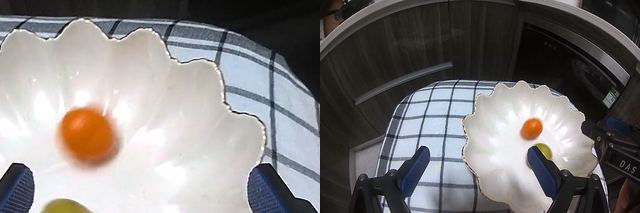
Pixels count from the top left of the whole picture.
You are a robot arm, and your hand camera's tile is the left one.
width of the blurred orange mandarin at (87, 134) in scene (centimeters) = 4.1
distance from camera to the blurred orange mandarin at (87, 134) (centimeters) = 24.1
